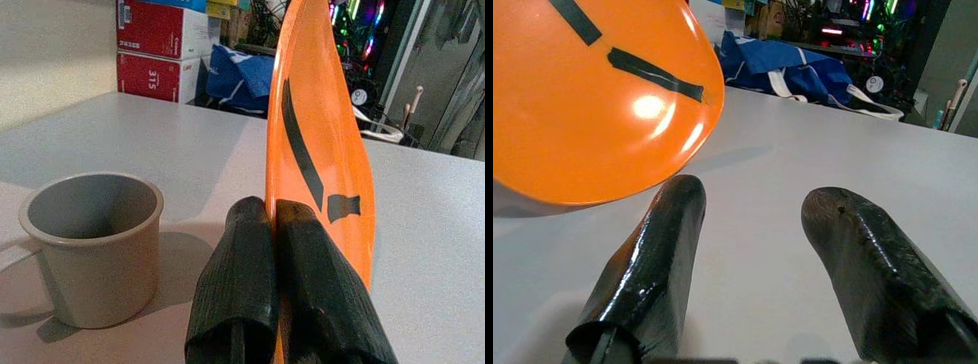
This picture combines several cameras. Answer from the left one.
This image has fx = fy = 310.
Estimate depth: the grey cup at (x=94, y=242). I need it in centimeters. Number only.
16.8
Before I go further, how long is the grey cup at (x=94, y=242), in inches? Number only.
4.2
